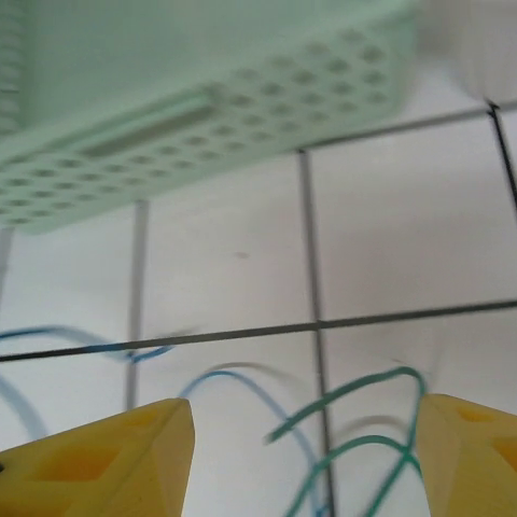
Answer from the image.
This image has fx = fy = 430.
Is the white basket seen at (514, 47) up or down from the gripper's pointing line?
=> up
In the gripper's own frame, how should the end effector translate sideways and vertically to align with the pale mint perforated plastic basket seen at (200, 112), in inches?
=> left by 2in / up by 2in
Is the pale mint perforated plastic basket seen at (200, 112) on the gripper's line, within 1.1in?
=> no
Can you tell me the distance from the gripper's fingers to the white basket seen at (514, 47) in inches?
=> 6in
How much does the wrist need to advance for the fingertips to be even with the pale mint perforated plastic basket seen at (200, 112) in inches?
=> 5in
